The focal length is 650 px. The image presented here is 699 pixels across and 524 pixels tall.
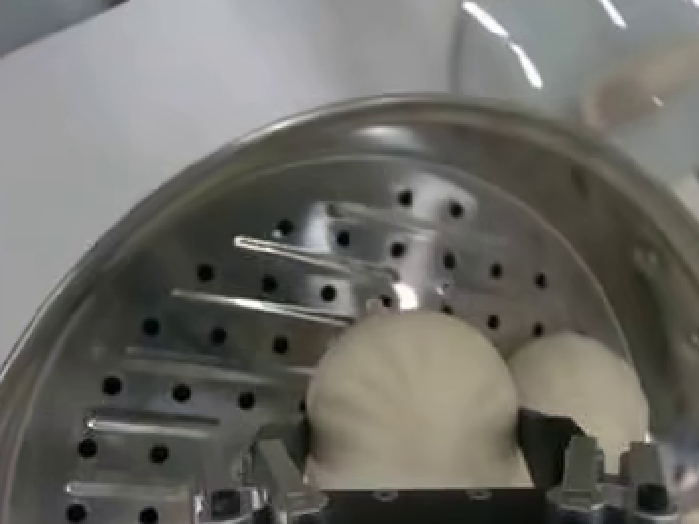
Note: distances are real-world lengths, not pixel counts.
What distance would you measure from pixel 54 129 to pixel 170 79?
71 mm

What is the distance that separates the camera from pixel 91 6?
879mm

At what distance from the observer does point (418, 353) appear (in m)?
0.226

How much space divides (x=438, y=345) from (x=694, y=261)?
0.122 meters

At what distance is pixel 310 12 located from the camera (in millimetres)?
427

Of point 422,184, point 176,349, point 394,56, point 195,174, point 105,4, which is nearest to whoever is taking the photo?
point 195,174

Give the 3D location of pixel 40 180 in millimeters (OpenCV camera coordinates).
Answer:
(-170, -45, 370)

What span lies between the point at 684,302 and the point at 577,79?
0.275 m

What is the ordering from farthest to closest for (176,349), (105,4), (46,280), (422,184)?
(105,4) > (46,280) > (422,184) > (176,349)

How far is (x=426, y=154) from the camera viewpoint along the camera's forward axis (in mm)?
274

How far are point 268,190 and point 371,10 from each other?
0.239 meters

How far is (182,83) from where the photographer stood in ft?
1.305

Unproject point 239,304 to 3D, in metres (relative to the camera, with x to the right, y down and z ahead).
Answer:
(-0.042, 0.017, 0.254)

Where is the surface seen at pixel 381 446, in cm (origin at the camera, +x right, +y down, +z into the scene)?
(1.1, 6.1, 21.4)

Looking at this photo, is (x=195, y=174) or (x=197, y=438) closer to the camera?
(x=195, y=174)

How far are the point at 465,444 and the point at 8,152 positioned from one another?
296 millimetres

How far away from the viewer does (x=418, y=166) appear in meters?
0.277

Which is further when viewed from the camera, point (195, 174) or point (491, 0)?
point (491, 0)

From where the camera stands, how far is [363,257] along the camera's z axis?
0.903 feet

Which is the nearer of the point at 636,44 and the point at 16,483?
the point at 16,483

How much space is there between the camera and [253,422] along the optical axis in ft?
0.882

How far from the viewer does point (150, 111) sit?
39.1cm
